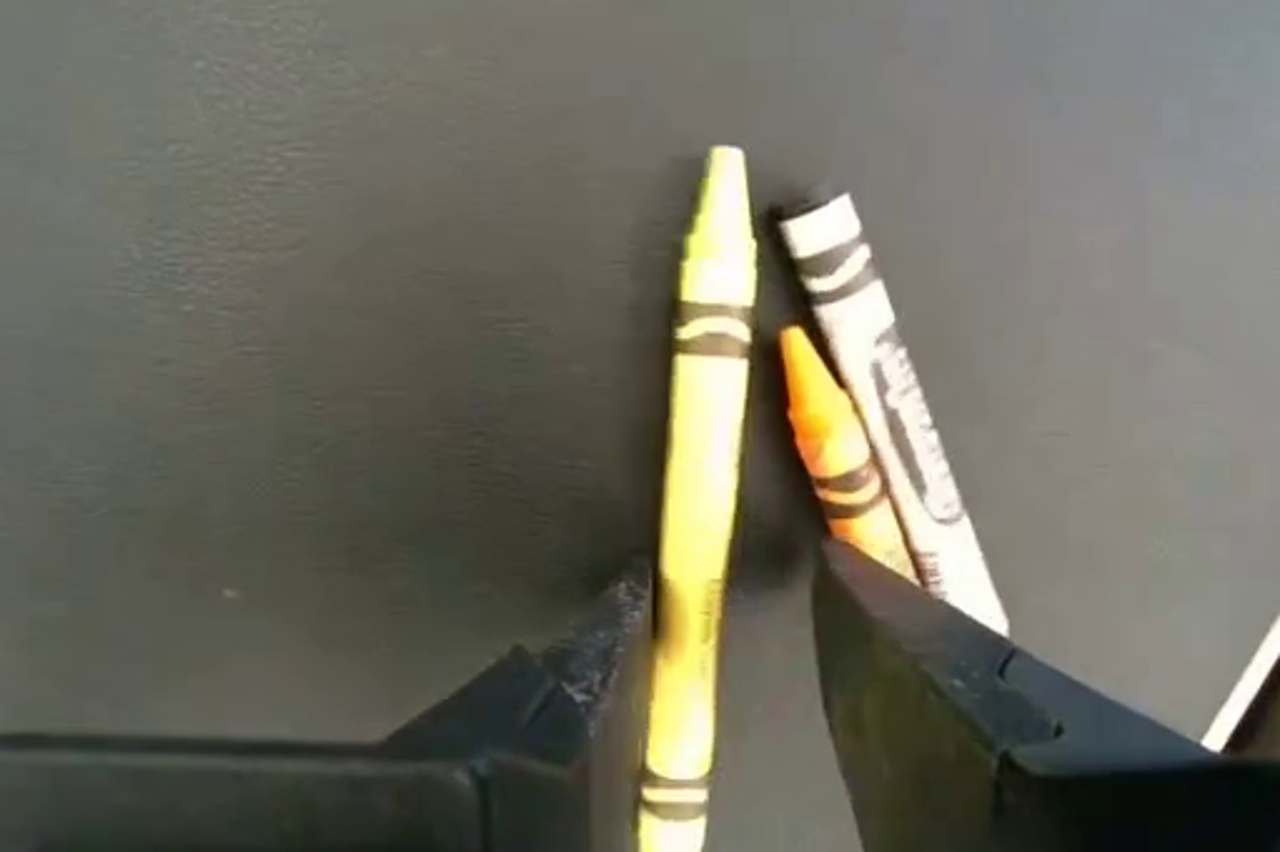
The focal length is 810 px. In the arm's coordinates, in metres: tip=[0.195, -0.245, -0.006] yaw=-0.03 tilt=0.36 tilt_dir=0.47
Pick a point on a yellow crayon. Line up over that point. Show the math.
Yellow crayon: pixel (697, 454)
Spot straight below the gripper: (711, 577)
Error right in the image: about -0.007 m
Error up in the image: about 0.019 m
Image right, in the arm's axes = (cos(yaw), sin(yaw)) = (cos(-0.03), sin(-0.03)) = (1.000, -0.030)
Image up, in the arm's axes = (-sin(yaw), cos(yaw)) = (0.030, 1.000)
Move = error right * image right + error up * image up = -0.007 * (1.000, -0.030) + 0.019 * (0.030, 1.000) = (-0.006, 0.019) m
Goal = tip + move = (0.195, -0.245) + (-0.006, 0.019) = (0.189, -0.226) m
Length of the move = sqrt((-0.006)^2 + 0.019^2) = 0.01992 m
Lined up already (within 0.02 m)? 0.01992 < 0.02, so yes
